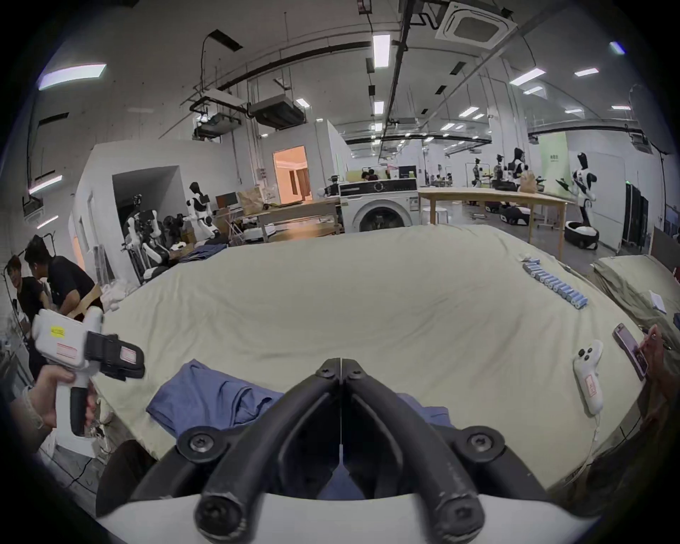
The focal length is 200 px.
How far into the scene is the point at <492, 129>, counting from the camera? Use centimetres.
393.3
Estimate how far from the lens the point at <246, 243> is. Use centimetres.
406.1
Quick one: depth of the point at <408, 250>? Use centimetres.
71.5
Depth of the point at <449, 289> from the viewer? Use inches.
17.3
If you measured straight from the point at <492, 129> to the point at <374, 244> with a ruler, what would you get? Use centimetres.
692.7
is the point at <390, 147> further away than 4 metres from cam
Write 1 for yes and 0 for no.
1
